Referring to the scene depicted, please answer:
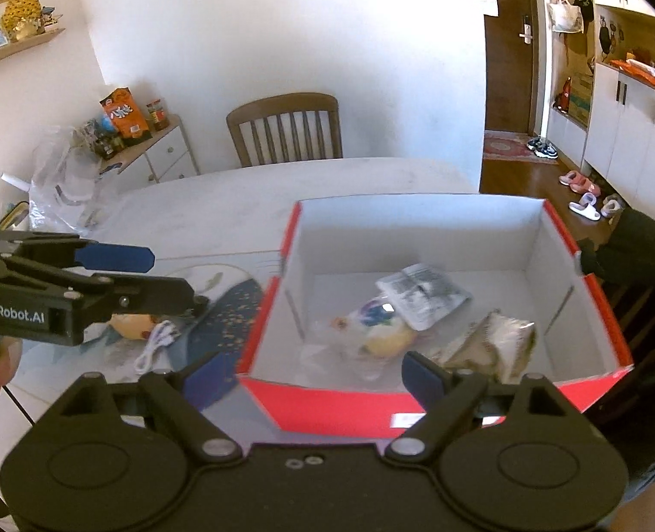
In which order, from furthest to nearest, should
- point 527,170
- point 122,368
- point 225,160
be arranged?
point 527,170, point 225,160, point 122,368

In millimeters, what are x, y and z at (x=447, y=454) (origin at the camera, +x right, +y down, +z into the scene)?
(23, 35, 49)

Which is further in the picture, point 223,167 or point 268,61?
point 223,167

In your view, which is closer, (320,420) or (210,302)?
(320,420)

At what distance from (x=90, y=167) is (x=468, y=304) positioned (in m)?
0.944

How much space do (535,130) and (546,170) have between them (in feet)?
2.213

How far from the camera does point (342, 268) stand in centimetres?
39.3

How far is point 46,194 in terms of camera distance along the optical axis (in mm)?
489

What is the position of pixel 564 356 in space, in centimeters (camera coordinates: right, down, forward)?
(22.7, 8.1, 23.3)

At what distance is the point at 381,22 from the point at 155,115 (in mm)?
981

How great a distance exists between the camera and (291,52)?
101.7 cm

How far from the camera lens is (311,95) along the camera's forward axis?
1.096 m

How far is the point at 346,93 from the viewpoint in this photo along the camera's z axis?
112.0 cm

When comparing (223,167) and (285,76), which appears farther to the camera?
(223,167)

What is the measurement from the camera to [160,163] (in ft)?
3.636

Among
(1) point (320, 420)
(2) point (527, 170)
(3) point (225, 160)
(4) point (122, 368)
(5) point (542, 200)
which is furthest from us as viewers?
(2) point (527, 170)

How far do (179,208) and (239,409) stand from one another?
0.475 meters

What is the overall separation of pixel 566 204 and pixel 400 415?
7.278ft

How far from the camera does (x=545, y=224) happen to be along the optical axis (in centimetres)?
28.5

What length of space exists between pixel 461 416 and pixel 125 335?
397mm

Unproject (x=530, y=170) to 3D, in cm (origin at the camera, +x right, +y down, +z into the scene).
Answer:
(157.3, -75.6, 204.2)

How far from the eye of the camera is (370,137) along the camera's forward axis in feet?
4.072

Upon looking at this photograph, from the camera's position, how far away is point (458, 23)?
0.856 meters
